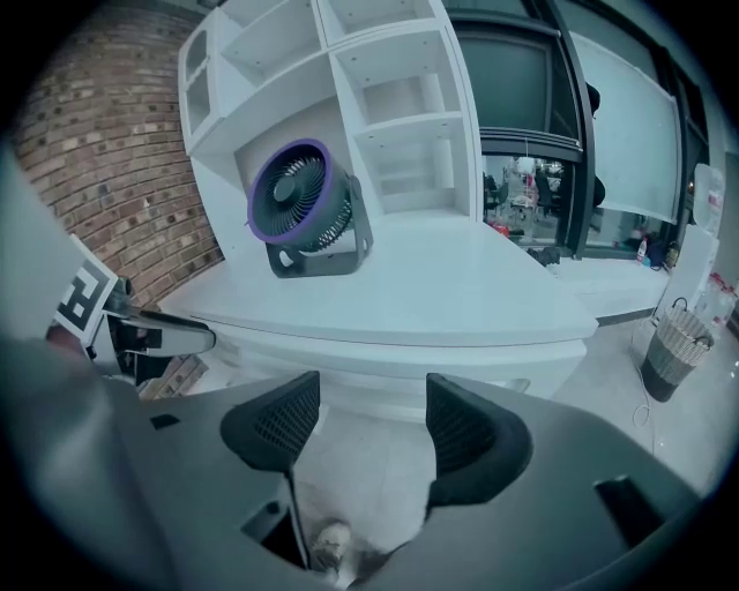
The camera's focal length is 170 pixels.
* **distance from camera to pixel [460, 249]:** 9.6in
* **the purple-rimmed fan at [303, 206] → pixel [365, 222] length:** 3.6in
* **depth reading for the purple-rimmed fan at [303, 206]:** 8.1in
